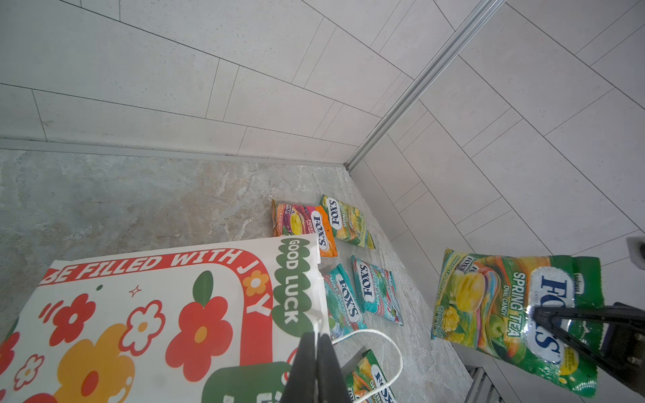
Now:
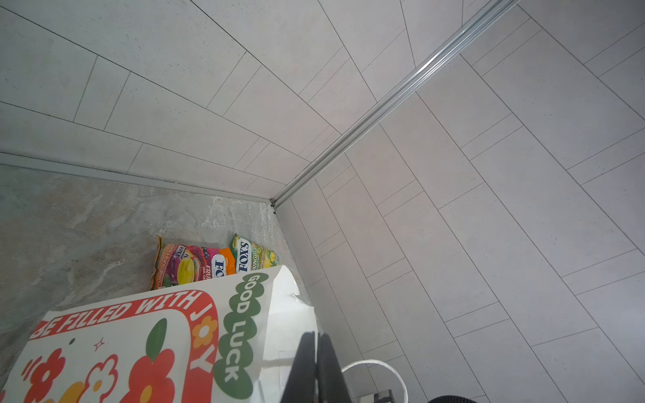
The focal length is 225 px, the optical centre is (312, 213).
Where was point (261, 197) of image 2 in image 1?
[336, 163]
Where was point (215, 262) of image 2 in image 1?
[313, 217]
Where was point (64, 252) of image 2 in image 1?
[218, 213]
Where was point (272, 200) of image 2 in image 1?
[346, 165]
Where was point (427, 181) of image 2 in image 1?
[528, 106]
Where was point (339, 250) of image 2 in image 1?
[420, 201]
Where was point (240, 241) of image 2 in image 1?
[328, 200]
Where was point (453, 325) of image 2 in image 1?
hidden
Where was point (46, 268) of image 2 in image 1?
[212, 224]
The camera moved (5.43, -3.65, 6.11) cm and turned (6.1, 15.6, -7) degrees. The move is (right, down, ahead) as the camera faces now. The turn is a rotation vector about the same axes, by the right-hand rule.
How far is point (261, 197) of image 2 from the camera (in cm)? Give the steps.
In image 1: (336, 163)
Lens distortion: small
With the camera's turn undone = (336, 163) rotated by (-6.1, -15.6, 7) degrees = (279, 187)
Disparity in x = 279 − 261 = 18 px
Pixels from centre = 279 − 312 = -33 px
Depth = (focal length × move right − pixels from centre × move ahead) ÷ disparity = (225 × 5.43 − (-33) × 6.11) ÷ 18 = (1221.75 − (-201.63)) ÷ 18 = 1423.38 ÷ 18 = 79.1 cm
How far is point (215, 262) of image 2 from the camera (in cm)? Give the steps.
In image 1: (313, 217)
Lens distortion: small
With the camera's turn undone = (313, 217) rotated by (-6.1, -15.6, 7) degrees = (248, 238)
Disparity in x = 248 − 215 = 33 px
Pixels from centre = 248 − 312 = -64 px
Depth = (focal length × move right − pixels from centre × move ahead) ÷ disparity = (225 × 5.43 − (-64) × 6.11) ÷ 33 = (1221.75 − (-391.04)) ÷ 33 = 1612.79 ÷ 33 = 48.9 cm
